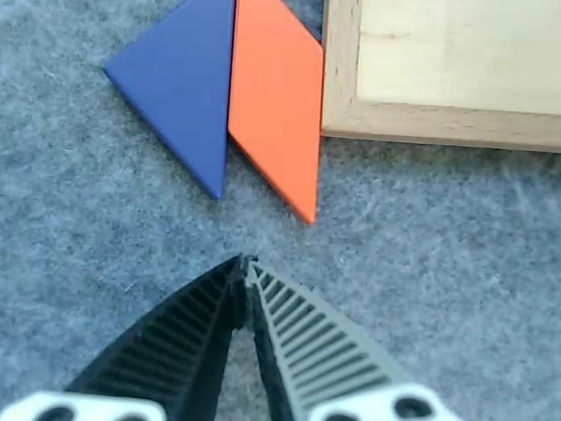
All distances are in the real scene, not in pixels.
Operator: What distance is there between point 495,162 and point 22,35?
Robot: approximately 140 millimetres
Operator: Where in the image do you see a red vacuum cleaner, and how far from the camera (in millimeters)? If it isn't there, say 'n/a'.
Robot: n/a
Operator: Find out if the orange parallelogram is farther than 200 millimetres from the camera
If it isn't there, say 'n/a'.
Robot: no
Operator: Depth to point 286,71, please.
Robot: approximately 122 millimetres
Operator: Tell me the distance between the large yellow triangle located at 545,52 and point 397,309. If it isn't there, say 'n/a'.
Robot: n/a
